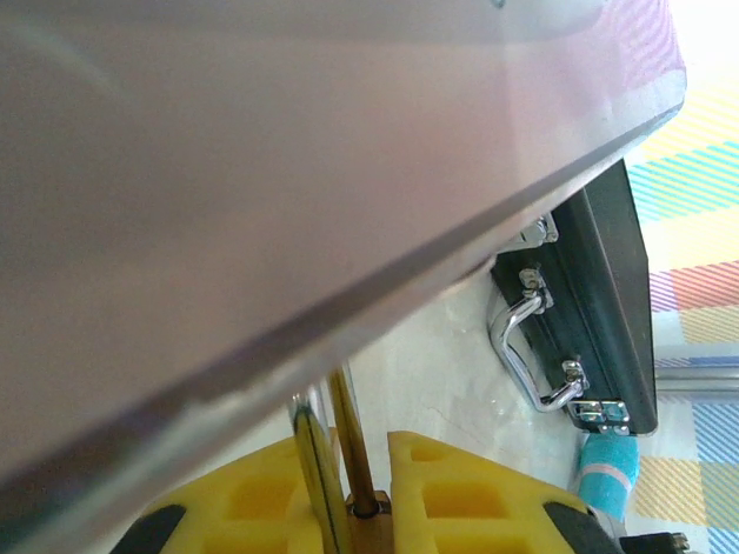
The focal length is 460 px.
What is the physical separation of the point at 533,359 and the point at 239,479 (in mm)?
302

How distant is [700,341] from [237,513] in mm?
781

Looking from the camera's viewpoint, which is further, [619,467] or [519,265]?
[619,467]

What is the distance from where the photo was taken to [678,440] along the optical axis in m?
0.695

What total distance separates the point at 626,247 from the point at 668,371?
50.1 centimetres

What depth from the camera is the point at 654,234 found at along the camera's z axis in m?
0.537

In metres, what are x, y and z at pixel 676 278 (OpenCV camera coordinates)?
(0.385, 0.001, 0.582)

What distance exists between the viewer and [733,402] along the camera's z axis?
2.263 ft

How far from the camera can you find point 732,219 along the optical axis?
0.495 metres

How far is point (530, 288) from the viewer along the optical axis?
27.6 centimetres

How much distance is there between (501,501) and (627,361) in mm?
295

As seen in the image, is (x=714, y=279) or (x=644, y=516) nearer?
(x=714, y=279)

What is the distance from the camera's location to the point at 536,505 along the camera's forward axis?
2.45 inches

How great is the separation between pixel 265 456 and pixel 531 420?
29.2 cm

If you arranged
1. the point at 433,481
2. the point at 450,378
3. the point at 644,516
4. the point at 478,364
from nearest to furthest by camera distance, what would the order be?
the point at 433,481 < the point at 450,378 < the point at 478,364 < the point at 644,516

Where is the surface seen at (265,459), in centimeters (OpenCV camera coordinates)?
(-1.7, 3.0, 7.6)

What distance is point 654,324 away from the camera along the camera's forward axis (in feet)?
2.171

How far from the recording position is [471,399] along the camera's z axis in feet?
0.827

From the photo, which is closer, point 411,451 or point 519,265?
point 411,451

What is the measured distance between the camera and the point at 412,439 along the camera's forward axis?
83 millimetres

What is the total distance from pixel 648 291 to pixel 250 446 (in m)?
0.437

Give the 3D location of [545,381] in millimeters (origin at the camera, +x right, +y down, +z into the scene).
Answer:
(132, 78, 347)

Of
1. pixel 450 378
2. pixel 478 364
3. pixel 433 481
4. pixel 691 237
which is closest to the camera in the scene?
pixel 433 481
